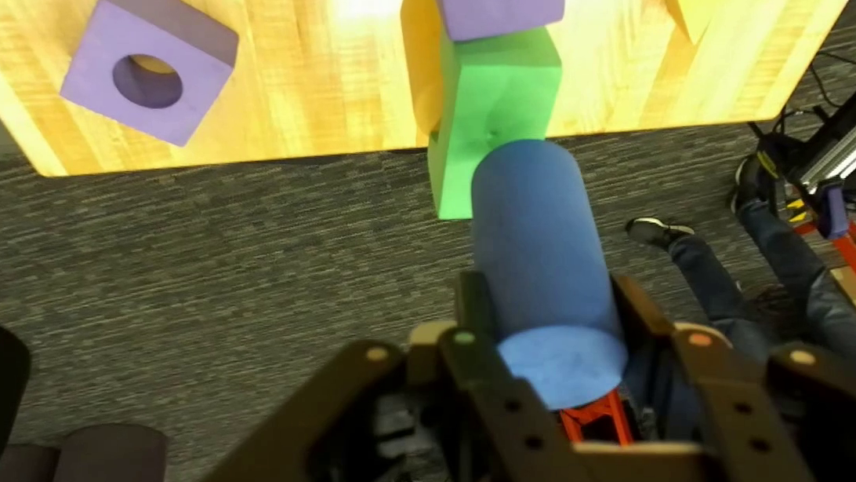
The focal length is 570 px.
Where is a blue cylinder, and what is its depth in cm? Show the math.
Position in the image: (540, 228)
Edges: (508, 144), (578, 406)
Apparent size = sqrt((578 - 508)^2 + (406 - 144)^2) = 271 px
Actual size ≈ 8.9 cm
Depth = focal length * actual size / apparent size = 570 * 8.9 / 271 = 18.7 cm
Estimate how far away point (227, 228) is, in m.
2.15
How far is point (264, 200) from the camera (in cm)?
206.3
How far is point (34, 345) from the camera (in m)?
2.59
